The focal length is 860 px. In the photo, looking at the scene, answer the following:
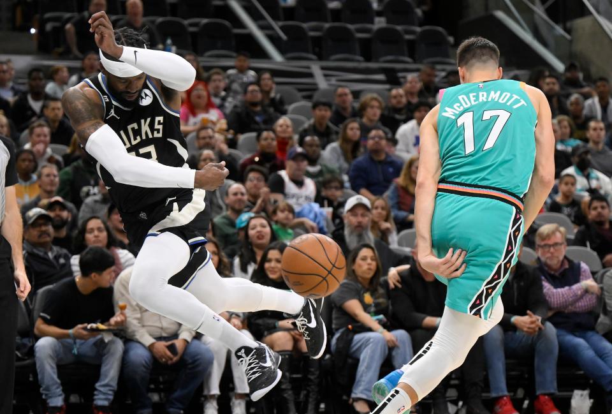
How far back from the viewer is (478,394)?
745cm

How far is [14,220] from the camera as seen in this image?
203 inches

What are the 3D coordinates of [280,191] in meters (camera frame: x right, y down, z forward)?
(-0.29, -0.18, 10.03)

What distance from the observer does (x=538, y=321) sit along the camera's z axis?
7.75m

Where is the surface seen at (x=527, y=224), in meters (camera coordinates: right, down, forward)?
(1.27, 0.10, 4.93)

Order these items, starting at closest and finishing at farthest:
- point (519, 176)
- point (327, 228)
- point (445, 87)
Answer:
point (519, 176) → point (327, 228) → point (445, 87)

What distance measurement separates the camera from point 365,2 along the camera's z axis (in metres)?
18.0

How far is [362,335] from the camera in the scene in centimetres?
759

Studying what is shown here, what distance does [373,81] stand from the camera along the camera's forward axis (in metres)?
15.7

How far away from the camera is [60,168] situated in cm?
1024

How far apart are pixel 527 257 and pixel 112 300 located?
4273mm

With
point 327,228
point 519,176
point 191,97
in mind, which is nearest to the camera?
point 519,176

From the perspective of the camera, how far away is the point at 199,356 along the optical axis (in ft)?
24.2

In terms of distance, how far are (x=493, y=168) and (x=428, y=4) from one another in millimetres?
16342

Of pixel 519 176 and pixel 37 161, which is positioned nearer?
pixel 519 176

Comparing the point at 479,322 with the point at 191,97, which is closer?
the point at 479,322

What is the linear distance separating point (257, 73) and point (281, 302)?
10071mm

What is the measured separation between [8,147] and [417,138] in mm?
7719

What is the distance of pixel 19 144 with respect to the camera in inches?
436

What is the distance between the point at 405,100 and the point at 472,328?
29.3 feet

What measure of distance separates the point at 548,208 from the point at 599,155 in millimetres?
1841

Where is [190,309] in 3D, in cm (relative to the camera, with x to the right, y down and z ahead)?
(-66, 59, 493)
